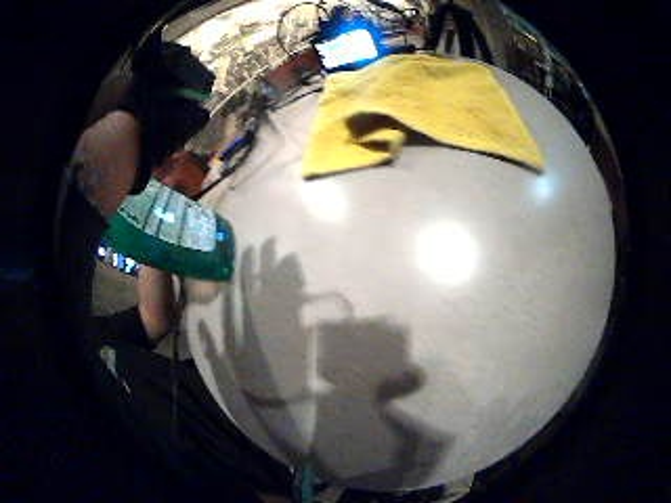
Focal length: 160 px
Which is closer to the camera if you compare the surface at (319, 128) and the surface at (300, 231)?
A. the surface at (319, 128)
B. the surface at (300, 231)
B
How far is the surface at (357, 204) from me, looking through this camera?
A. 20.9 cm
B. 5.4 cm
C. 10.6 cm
C
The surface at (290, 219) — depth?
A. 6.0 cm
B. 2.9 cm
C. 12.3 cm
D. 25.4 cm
C
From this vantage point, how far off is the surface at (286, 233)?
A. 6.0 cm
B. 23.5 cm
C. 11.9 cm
C
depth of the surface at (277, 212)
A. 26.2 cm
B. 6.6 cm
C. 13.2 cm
C
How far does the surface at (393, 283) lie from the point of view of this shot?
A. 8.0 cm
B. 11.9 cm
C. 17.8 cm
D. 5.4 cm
A
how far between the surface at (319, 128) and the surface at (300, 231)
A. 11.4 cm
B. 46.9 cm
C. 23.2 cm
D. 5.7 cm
A
